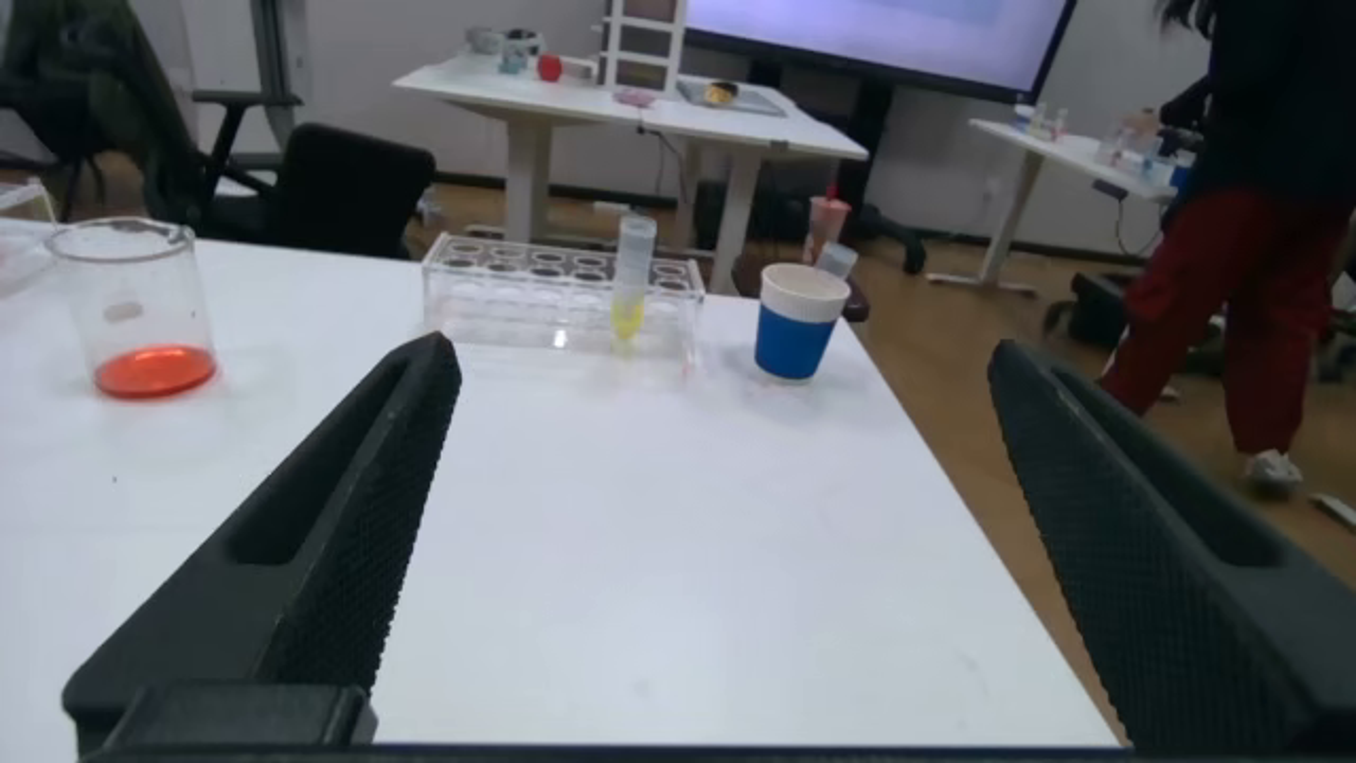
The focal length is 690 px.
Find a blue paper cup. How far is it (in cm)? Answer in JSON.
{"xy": [808, 295], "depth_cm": 56.9}
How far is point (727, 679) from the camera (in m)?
0.354
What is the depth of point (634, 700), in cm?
33.7
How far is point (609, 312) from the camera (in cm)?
62.0
